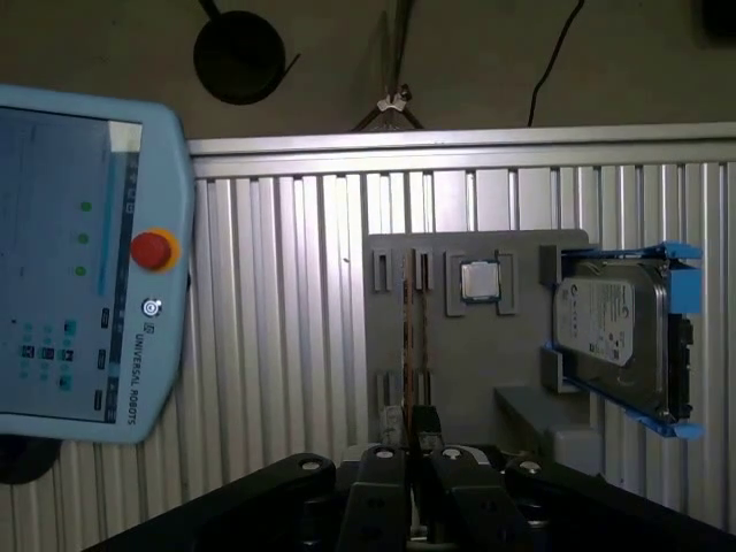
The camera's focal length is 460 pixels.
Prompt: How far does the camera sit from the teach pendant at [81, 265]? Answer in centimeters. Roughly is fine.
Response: 39

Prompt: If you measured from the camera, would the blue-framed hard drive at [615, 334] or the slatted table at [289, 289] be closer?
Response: blue-framed hard drive

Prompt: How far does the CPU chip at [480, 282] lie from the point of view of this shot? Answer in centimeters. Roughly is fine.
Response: 40

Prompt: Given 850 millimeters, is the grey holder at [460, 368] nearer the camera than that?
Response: yep

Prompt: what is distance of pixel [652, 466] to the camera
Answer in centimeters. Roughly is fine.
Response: 43

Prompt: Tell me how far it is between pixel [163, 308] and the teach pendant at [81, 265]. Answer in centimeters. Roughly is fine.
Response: 8

